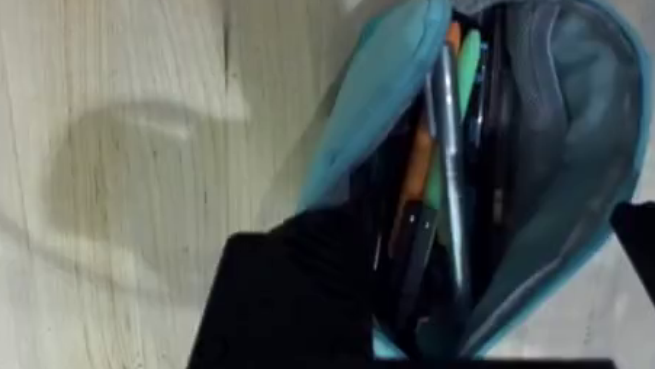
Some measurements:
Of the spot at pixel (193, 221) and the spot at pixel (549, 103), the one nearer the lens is the spot at pixel (549, 103).
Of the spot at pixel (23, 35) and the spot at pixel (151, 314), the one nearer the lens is the spot at pixel (23, 35).
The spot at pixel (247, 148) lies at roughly 26.6 centimetres from the camera.
